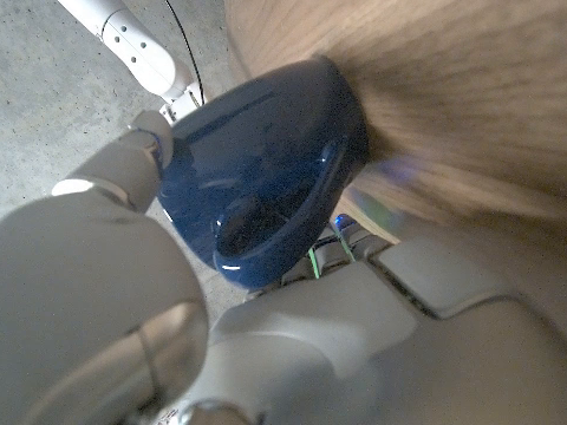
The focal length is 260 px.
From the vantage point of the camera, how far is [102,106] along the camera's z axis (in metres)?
0.81

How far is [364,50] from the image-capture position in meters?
0.11

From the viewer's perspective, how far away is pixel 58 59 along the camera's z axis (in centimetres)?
75.8

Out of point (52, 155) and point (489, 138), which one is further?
point (52, 155)

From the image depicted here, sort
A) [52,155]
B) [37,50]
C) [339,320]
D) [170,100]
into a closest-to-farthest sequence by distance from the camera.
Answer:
1. [339,320]
2. [170,100]
3. [37,50]
4. [52,155]

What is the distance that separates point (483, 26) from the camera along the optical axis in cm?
6.1

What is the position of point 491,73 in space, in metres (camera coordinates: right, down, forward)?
(0.050, -0.031, 0.064)

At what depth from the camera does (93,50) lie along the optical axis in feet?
2.51

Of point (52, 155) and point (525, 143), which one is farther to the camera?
point (52, 155)

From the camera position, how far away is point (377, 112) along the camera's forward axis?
0.404 feet

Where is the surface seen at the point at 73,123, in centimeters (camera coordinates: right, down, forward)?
(-63.6, -24.8, 81.1)

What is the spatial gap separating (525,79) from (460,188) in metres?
0.04

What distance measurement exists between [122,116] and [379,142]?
0.92 meters

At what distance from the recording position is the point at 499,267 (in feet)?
0.31

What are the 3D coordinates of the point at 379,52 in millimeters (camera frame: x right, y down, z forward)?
(36, -56, 101)

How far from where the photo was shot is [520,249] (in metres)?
0.08

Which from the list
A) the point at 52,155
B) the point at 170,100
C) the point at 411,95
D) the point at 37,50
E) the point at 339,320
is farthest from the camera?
the point at 52,155

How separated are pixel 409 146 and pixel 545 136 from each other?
0.05 m

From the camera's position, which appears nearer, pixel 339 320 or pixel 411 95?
pixel 339 320

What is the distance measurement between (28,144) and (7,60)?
20.6cm

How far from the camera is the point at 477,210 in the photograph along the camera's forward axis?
9.1cm

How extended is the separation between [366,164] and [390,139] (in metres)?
0.04

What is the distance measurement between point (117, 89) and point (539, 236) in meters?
0.99
